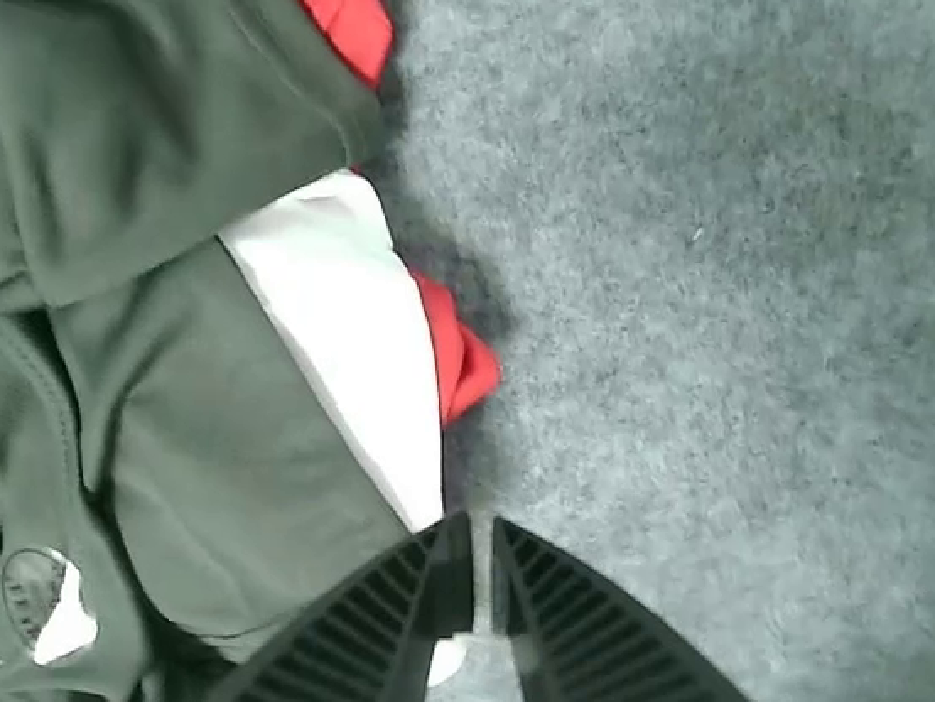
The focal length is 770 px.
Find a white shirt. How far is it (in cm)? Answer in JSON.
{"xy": [362, 356], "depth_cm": 17.2}
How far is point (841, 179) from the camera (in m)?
0.19
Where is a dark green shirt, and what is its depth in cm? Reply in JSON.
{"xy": [199, 456], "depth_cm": 17.3}
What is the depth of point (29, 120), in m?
0.15
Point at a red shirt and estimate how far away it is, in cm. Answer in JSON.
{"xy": [461, 363], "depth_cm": 18.2}
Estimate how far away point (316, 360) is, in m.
0.17
